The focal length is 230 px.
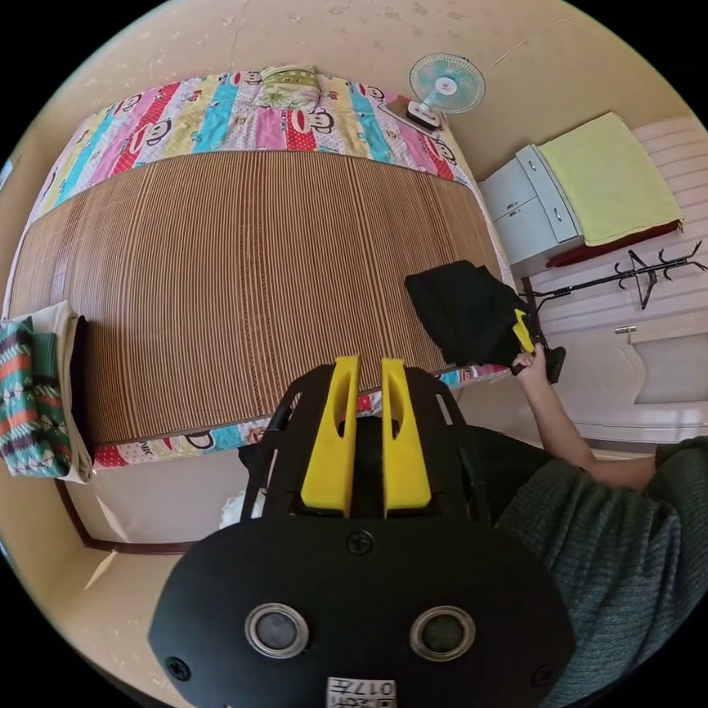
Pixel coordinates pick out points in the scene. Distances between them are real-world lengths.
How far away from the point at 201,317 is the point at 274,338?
0.169 m

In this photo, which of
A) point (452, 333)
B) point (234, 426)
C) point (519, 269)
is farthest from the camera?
point (519, 269)

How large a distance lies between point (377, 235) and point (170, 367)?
1.988ft

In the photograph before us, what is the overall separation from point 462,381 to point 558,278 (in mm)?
1741

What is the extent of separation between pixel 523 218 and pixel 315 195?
166.0 centimetres

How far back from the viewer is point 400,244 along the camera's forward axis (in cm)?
61.8

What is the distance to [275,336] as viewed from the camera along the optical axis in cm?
47.5

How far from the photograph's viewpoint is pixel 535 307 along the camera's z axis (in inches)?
66.83

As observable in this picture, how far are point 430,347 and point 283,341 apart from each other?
383 mm

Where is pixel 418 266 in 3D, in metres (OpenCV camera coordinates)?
(0.188, -0.260, 0.630)

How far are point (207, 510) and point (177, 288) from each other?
0.978 m

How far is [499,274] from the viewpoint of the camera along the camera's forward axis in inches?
29.92

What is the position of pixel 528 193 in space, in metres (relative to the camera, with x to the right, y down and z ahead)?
(1.275, -1.232, 1.151)

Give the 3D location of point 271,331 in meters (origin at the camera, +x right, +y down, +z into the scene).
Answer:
(-0.175, -0.048, 0.473)

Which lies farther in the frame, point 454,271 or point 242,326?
point 454,271

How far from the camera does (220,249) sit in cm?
45.5

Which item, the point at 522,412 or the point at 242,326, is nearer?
the point at 242,326

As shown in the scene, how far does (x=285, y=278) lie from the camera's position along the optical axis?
500 mm

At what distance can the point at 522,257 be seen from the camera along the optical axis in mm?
1367

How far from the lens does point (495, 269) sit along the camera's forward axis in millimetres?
756

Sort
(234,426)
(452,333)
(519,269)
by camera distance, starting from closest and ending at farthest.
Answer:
(234,426) < (452,333) < (519,269)

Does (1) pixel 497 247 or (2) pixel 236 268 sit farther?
(1) pixel 497 247

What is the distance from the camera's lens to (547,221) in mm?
1092
